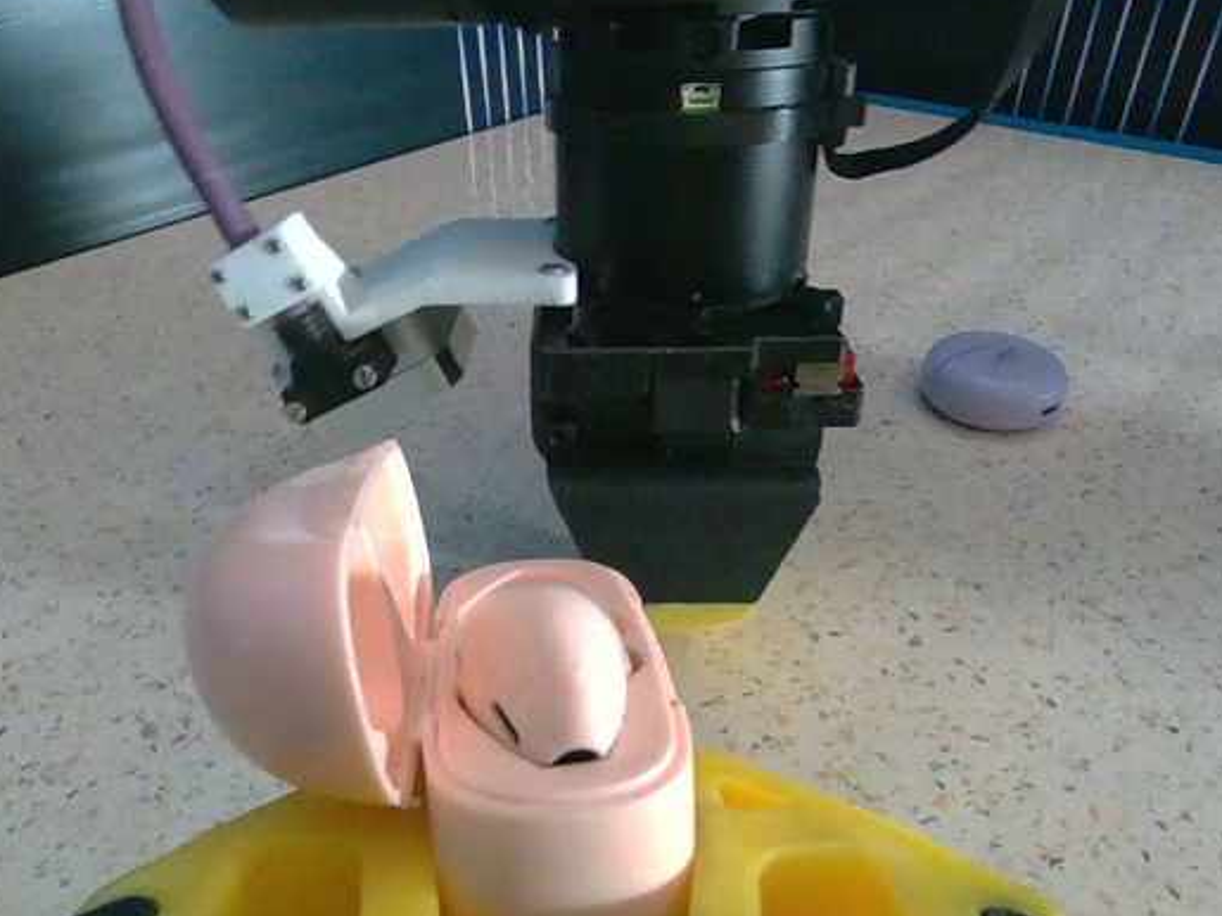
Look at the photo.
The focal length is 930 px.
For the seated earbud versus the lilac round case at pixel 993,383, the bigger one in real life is the lilac round case.
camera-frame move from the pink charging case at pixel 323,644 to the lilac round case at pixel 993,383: 6.6 inches right, 1.6 inches up and 10.3 inches forward
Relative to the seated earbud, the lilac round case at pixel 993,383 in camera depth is farther.
